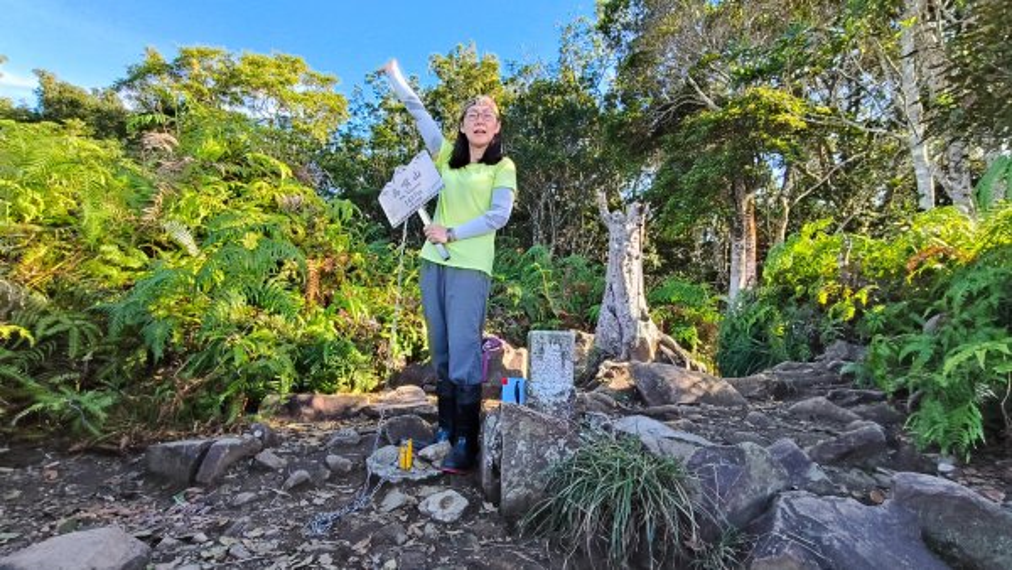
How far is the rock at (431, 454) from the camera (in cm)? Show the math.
Endpoints: (418, 450), (442, 461)
Real size ≈ 12.0 cm
Size in pixels = √((442 − 418)² + (461 − 450)²) = 26 px
Focal length ≈ 560 px
Depth = focal length × real size / size in pixels = 560 × 12.0 / 26 = 258.5 cm
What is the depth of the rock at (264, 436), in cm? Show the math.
Endpoints: (254, 423), (275, 446)
Real size ≈ 16.6 cm
Size in pixels = √((275 − 254)² + (446 − 423)²) = 31 px
Depth = focal length × real size / size in pixels = 560 × 16.6 / 31 = 299.9 cm
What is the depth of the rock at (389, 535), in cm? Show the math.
Endpoints: (375, 537), (408, 537)
Real size ≈ 12.3 cm
Size in pixels = 408 − 375 = 33 px
Depth = focal length × real size / size in pixels = 560 × 12.3 / 33 = 208.7 cm
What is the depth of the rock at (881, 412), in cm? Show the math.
Endpoints: (856, 405), (903, 422)
Real size ≈ 27.2 cm
Size in pixels = √((903 − 856)² + (422 − 405)²) = 50 px
Depth = focal length × real size / size in pixels = 560 × 27.2 / 50 = 304.6 cm
